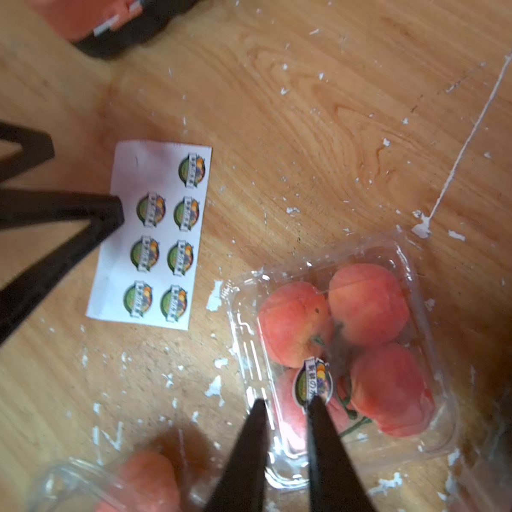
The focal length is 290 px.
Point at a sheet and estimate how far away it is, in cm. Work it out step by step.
Pixel: (154, 235)
Opposite edges: (137, 323), (161, 142)
Span in pixels = √((161 - 137)² + (323 - 142)²) = 183 px
Real span ≈ 12.2 cm
Depth = focal length × real span / span in pixels = 290 × 12.2 / 183 = 19.3 cm
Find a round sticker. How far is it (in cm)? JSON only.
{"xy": [312, 381], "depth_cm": 13.8}
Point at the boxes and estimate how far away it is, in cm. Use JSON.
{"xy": [246, 318], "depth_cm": 18.8}
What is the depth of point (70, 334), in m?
0.201
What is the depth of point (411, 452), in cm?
16.8
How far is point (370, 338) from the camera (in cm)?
14.7
